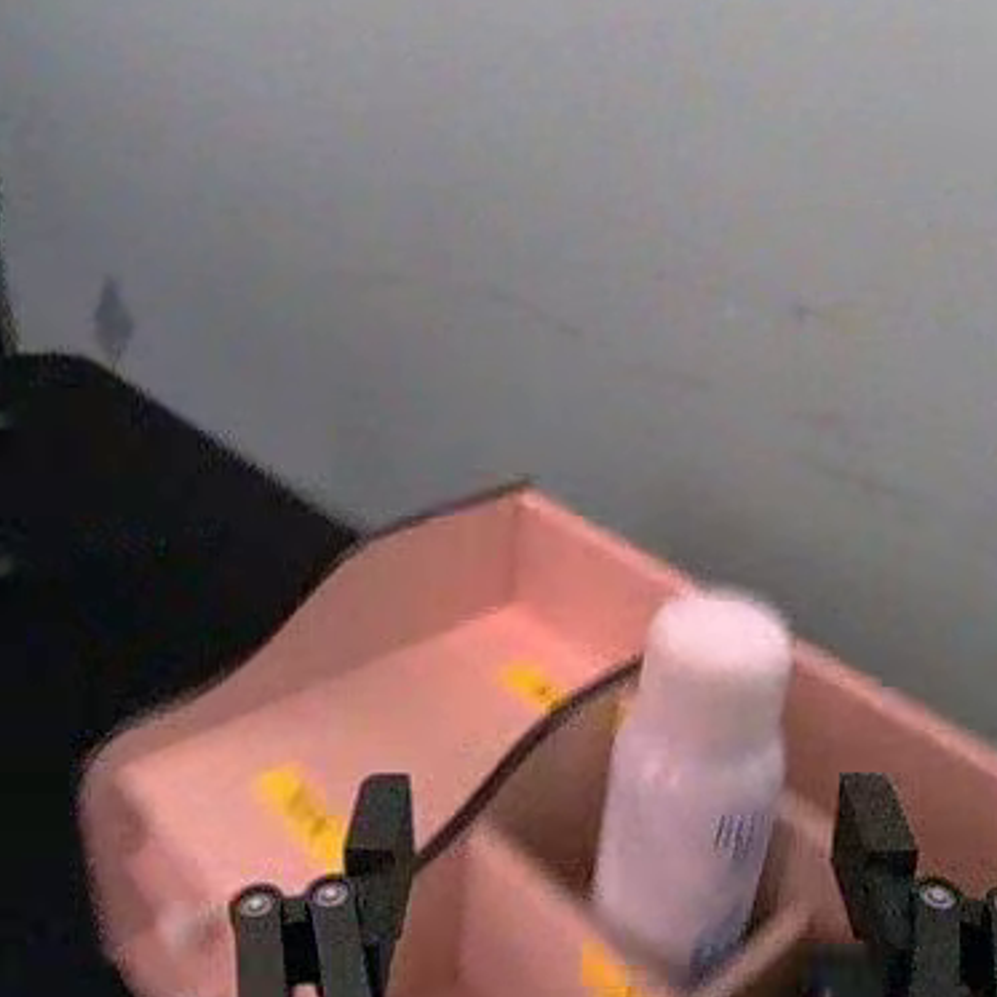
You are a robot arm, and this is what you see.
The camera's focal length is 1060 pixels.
The width across the bottle @ column 690, row 771 works out to 0.044m.
At full length, the bottle @ column 690, row 771 measures close to 0.100m.
The depth of the bottle @ column 690, row 771 is 0.254m.
